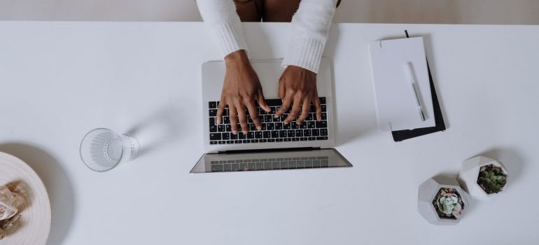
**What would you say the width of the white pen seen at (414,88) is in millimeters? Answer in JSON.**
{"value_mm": 12}

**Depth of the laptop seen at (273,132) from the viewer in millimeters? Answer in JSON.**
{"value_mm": 841}

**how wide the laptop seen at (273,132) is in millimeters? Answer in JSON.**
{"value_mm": 293}

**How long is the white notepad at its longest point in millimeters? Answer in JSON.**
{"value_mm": 215}

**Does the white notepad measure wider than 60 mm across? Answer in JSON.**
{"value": true}

